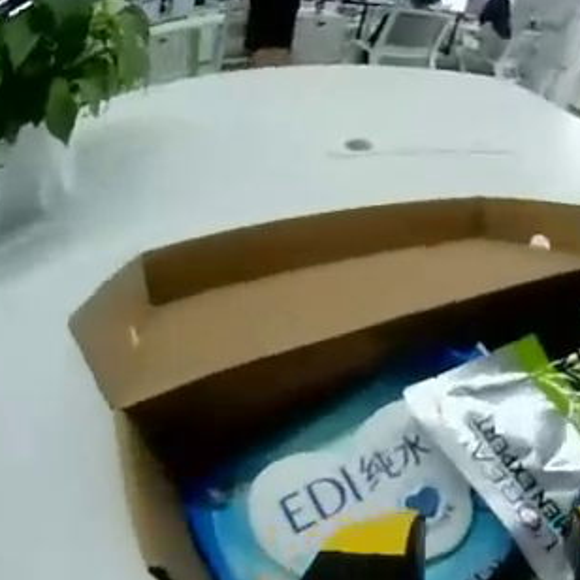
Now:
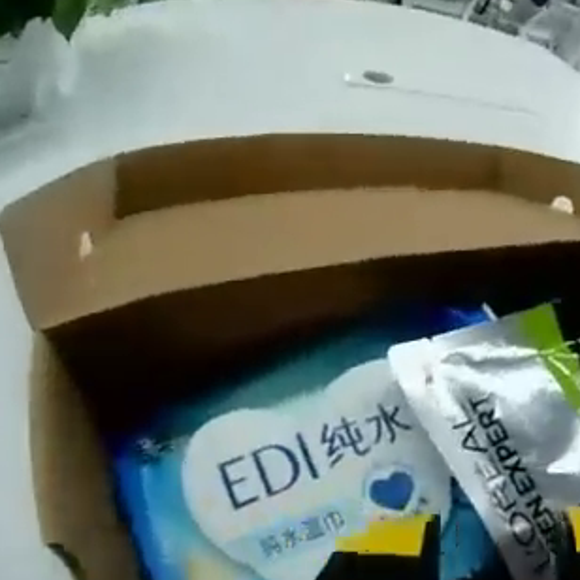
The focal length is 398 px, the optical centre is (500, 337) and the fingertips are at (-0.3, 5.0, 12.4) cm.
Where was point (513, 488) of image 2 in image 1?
[518, 486]
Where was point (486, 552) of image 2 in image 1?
[506, 544]
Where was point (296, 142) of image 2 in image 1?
[299, 223]
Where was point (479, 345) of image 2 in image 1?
[477, 377]
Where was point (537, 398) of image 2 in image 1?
[531, 411]
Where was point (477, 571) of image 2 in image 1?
[501, 562]
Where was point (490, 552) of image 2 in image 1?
[509, 544]
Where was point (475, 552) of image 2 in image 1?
[497, 545]
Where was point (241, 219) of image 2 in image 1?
[266, 297]
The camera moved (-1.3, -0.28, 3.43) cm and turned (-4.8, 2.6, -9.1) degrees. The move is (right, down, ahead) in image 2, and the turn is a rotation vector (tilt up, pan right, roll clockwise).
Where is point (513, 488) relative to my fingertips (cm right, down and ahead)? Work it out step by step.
Same point in image 1: (518, 486)
Lens distortion: small
Corrected for the turn = (518, 486) rotated by (4.8, -2.6, 9.1) degrees = (479, 449)
Parallax in y = 449 - 488 = -39 px
Pixels from centre = 449 - 337 = 112 px
Depth = (focal length · move down - pixels from centre · move ahead) / parallax = (398 · (-0.28) - 112 · 3.43) / (-39) = (-111.44 - 384.16) / (-39) = -495.6 / (-39) = 12.7 cm
Right of the camera ≈ 0.4 cm
Down from the camera ≈ 5.1 cm
Offset = (right, down, depth) - fingertips = (0.4, 5.1, 12.7) - (-0.3, 5.0, 12.4) = (0.7, 0.1, 0.3) cm
If I closed now, would that point be between the fingertips? yes
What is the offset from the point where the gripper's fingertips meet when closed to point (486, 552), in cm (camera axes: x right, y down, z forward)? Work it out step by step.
Same point in image 1: (506, 544)
Lens distortion: large, but it mostly cancels out here
Corrected for the turn = (506, 544) rotated by (4.8, -2.6, 9.1) degrees = (459, 501)
Parallax in y = 501 - 552 = -51 px
Pixels from centre = 501 - 337 = 164 px
Depth = (focal length · move down - pixels from centre · move ahead) / parallax = (398 · (-0.28) - 164 · 3.43) / (-51) = (-111.44 - 562.52) / (-51) = -673.96 / (-51) = 13.2 cm
Right of the camera ≈ -0.5 cm
Down from the camera ≈ 8.0 cm
Offset = (right, down, depth) - fingertips = (-0.5, 8.0, 13.2) - (-0.3, 5.0, 12.4) = (-0.2, 3.0, 0.8) cm
If I closed now, would that point be between the fingertips? no
